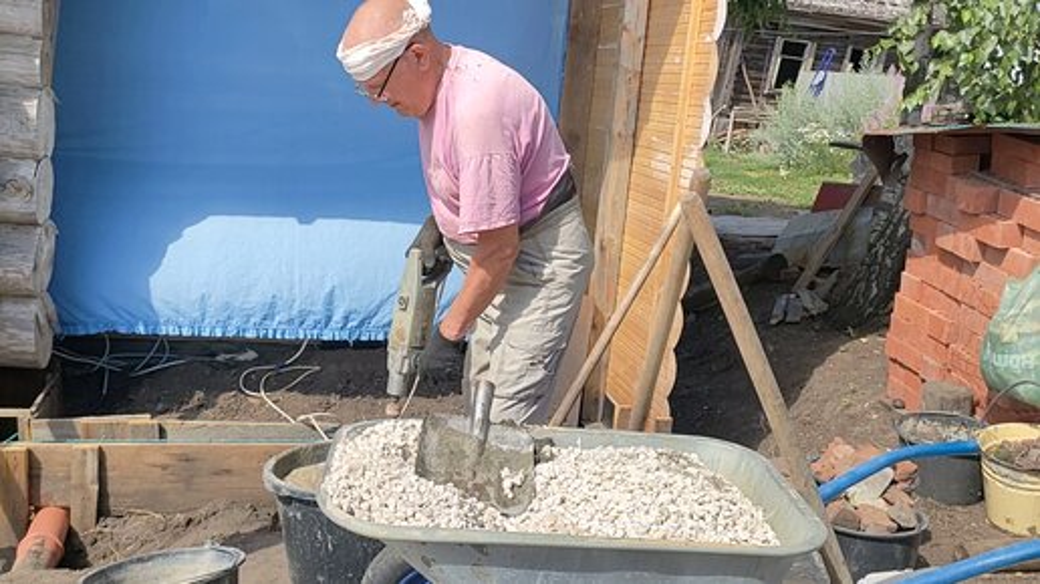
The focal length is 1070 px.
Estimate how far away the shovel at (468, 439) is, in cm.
215.0
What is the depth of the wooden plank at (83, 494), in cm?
406.2
